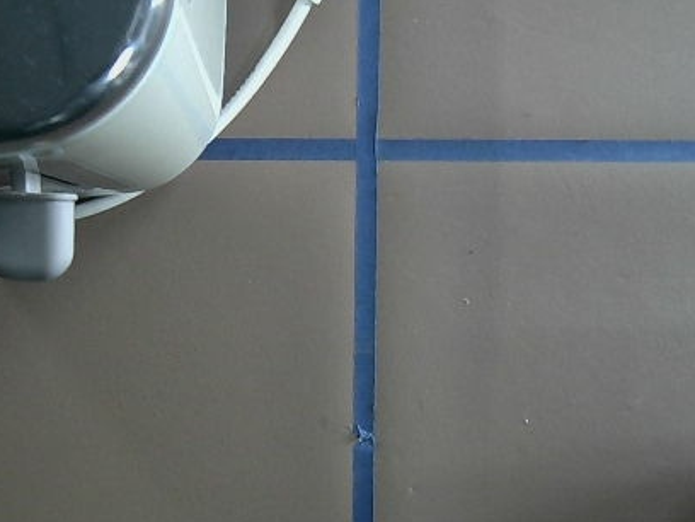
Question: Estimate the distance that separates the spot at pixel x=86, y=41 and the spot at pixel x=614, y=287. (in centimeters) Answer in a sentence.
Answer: The spot at pixel x=86, y=41 and the spot at pixel x=614, y=287 sit about 27.2 cm from each other.

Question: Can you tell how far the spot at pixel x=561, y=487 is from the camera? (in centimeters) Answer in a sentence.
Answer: The z-distance from the camera to the spot at pixel x=561, y=487 is 37.3 cm.

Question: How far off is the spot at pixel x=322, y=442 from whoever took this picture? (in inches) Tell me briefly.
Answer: The spot at pixel x=322, y=442 sits 14.3 in from the camera.

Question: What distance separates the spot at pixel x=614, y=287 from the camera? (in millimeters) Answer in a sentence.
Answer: The camera is separated from the spot at pixel x=614, y=287 by 373 mm.

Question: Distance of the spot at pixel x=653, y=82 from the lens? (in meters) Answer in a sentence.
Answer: Looking through the camera, the spot at pixel x=653, y=82 is about 0.372 m away.

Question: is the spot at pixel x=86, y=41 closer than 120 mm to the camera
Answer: no

